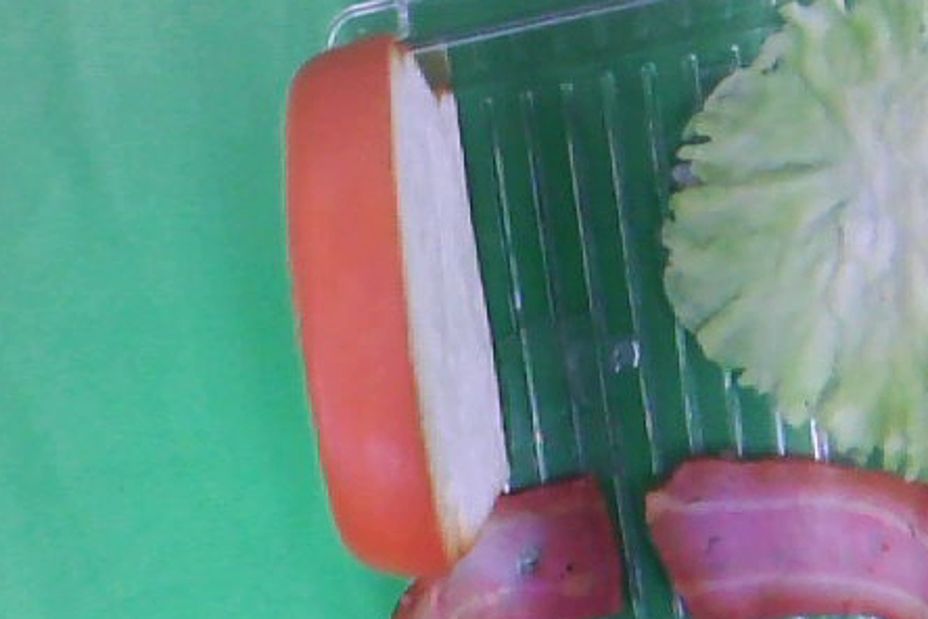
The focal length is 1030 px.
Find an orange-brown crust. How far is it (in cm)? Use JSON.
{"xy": [339, 122], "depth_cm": 16.8}
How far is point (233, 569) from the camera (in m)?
0.32
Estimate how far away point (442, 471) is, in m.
0.17
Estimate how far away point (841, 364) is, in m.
0.27
